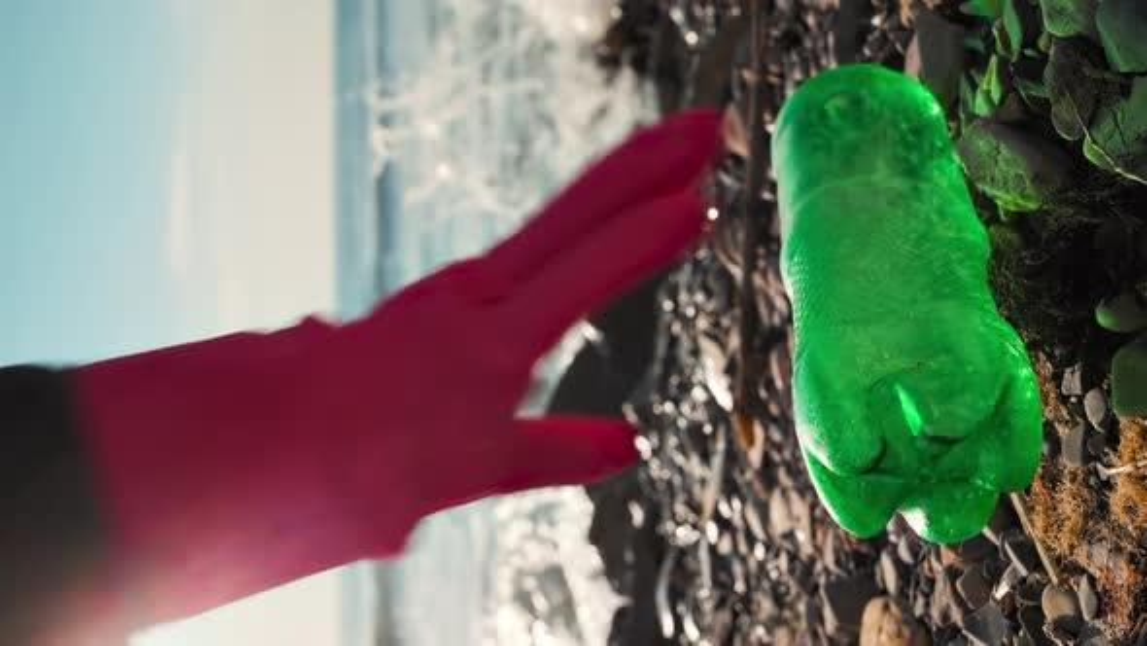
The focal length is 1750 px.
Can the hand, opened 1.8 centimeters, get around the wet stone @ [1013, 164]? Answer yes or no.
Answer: no
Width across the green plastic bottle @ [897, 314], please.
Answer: ~8.4 centimeters
